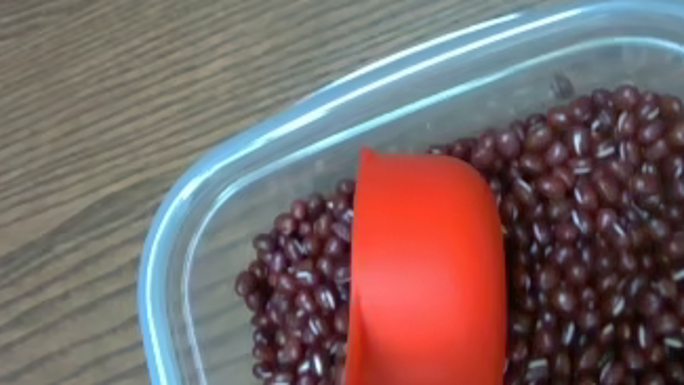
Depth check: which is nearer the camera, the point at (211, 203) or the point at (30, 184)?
the point at (211, 203)

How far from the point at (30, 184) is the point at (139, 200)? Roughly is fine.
0.05 m

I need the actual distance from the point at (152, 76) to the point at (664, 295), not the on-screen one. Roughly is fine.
0.20 m

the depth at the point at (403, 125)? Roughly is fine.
0.17 m

